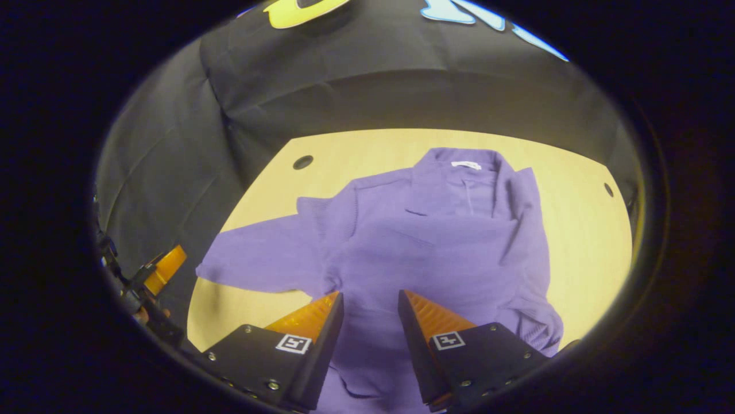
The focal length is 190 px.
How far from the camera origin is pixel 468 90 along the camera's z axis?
26.6 cm

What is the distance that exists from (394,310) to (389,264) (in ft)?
0.203

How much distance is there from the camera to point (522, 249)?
0.151m

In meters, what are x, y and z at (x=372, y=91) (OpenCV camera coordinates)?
(0.010, -0.314, 0.339)

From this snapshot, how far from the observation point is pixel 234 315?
20.3 centimetres

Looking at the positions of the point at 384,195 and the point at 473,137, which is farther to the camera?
the point at 473,137

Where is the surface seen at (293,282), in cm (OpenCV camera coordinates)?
(-10.4, 11.2, 22.4)

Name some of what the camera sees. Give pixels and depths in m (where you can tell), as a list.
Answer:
- wooden table (579, 229)
- purple collared garment (436, 241): 0.213 m

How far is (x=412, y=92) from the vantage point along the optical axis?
12.51 inches

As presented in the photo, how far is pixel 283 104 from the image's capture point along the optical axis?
1.383 feet

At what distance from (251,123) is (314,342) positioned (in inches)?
30.31

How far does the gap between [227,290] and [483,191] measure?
1.601ft

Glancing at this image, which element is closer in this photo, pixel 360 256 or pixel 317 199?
pixel 360 256

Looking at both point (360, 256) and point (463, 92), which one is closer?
point (360, 256)

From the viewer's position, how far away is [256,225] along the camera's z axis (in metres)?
0.313

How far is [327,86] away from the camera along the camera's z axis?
0.348 metres

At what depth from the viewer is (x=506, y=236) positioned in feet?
0.596

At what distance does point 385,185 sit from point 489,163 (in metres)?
0.197
